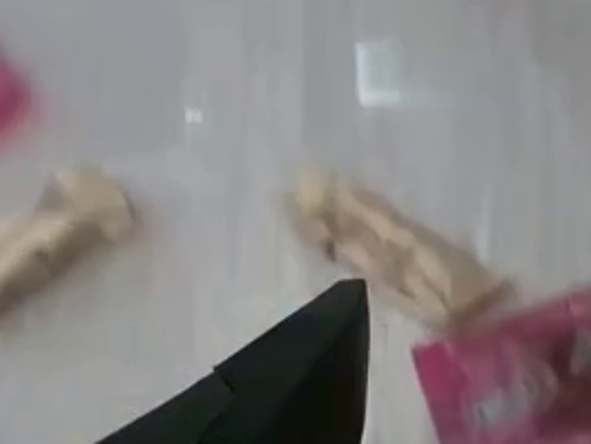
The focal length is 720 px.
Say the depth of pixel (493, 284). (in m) 0.217 meters
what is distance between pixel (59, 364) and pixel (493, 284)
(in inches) 5.6 inches
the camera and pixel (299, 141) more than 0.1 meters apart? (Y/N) Y
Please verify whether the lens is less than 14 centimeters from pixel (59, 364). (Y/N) N
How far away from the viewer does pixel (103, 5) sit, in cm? 29.2 centimeters
